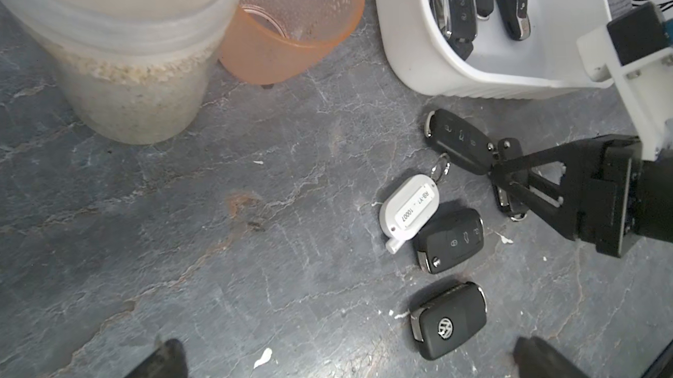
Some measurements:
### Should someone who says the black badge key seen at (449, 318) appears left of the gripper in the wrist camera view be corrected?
Yes.

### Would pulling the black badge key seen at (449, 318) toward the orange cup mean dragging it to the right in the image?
No.

